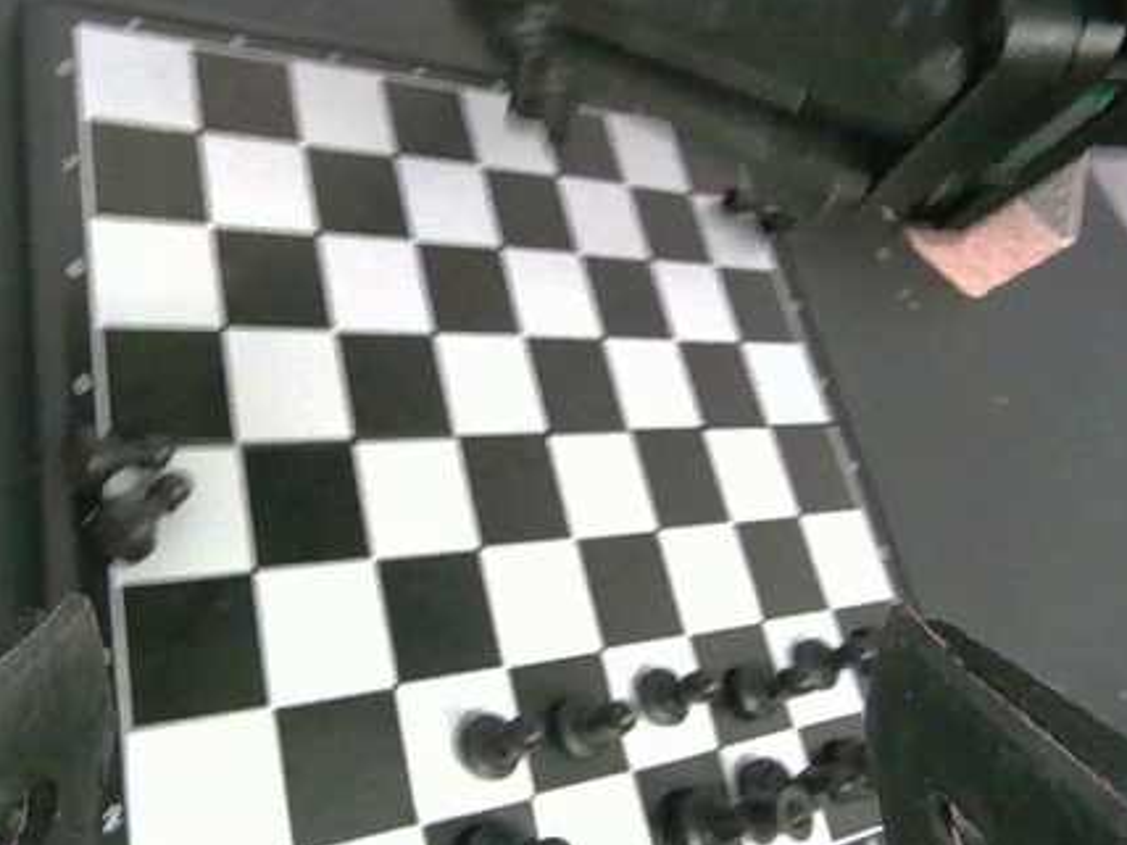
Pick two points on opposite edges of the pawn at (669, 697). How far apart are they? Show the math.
Actual size ≈ 2.1 cm
Opposite edges: (638, 697), (717, 697)
Size in pixels = 717 - 638 = 79 px
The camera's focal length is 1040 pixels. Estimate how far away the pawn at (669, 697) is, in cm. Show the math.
Depth = focal length * actual size / size in pixels = 1040 * 2.1 / 79 = 27.6 cm
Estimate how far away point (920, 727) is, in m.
0.083
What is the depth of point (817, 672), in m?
0.307
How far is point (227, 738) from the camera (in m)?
0.225
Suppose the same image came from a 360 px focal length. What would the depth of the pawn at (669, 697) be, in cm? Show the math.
Depth = focal length * actual size / size in pixels = 360 * 2.1 / 79 = 9.6 cm
